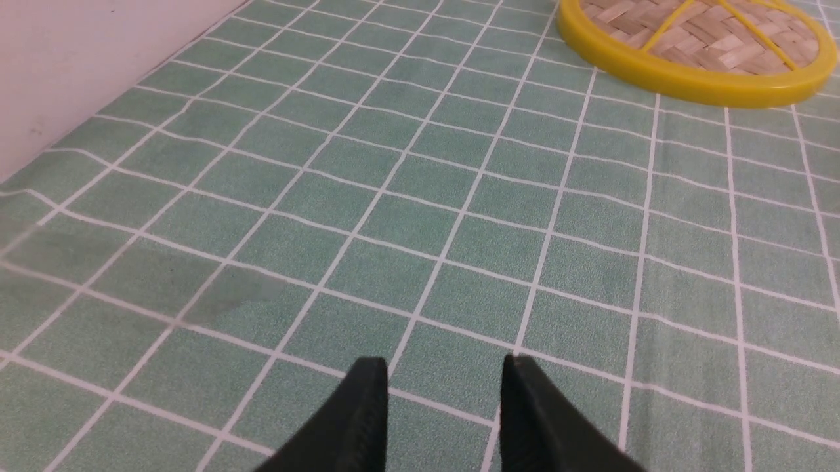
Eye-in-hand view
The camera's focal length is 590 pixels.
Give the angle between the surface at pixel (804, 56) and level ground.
12°
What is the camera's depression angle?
44°
